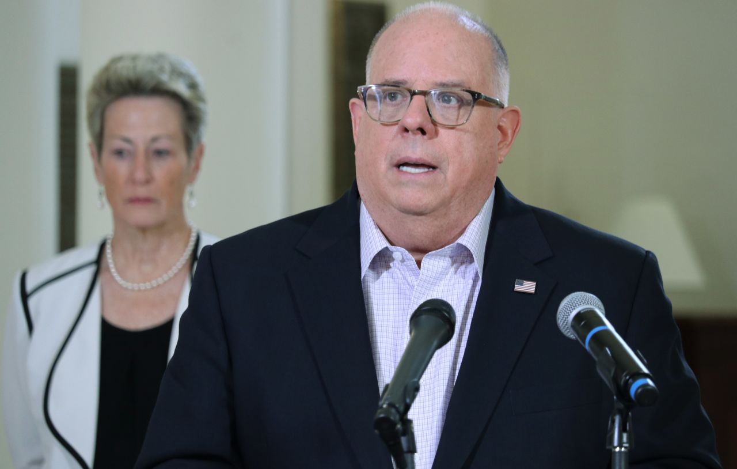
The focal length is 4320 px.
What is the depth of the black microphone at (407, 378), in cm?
442.6
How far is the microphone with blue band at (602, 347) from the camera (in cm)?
444.7
